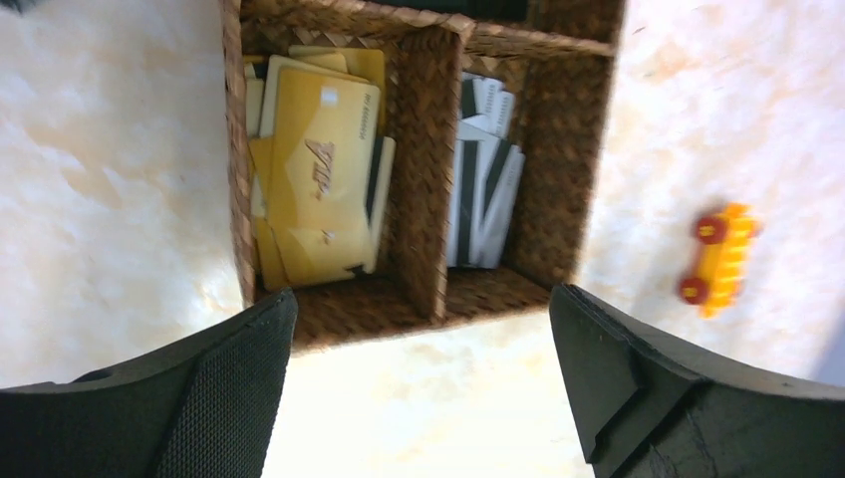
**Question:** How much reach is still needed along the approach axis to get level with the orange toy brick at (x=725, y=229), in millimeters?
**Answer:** 187mm

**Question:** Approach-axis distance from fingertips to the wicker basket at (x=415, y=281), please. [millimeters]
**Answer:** 62mm

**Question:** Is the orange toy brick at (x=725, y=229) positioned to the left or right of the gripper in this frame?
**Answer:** Right

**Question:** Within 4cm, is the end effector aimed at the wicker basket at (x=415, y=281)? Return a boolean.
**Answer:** False

